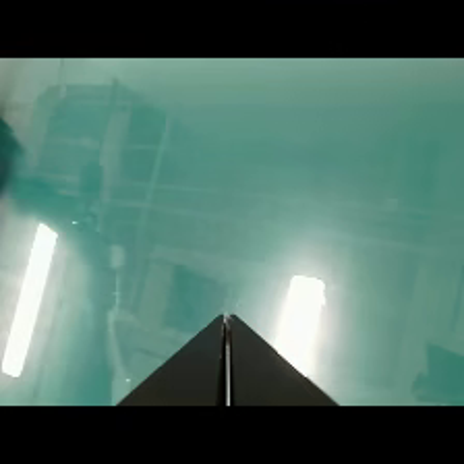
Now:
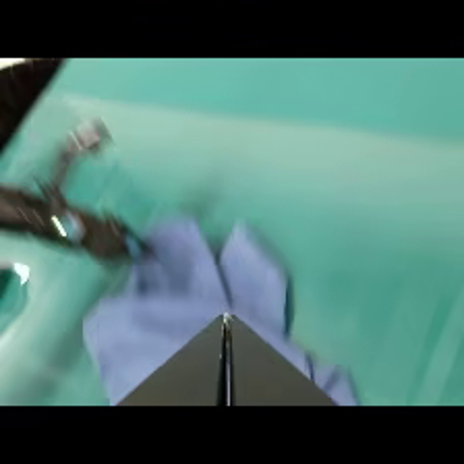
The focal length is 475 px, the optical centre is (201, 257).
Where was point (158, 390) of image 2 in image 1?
on the gripper
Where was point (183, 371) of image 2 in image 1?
on the gripper
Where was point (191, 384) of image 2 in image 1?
on the gripper
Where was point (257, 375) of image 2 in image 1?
on the gripper
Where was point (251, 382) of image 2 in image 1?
on the gripper
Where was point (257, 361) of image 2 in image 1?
on the gripper
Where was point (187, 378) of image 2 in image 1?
on the gripper
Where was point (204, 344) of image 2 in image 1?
on the gripper
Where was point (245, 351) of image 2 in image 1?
on the gripper
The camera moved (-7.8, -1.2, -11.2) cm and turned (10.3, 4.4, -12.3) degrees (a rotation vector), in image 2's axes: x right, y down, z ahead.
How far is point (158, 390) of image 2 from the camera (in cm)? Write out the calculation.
Same point in image 1: it moves with the camera, so can't triangulate
Depth ≈ 10.8 cm
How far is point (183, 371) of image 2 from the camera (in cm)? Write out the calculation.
Same point in image 1: it moves with the camera, so can't triangulate
Depth ≈ 11.9 cm
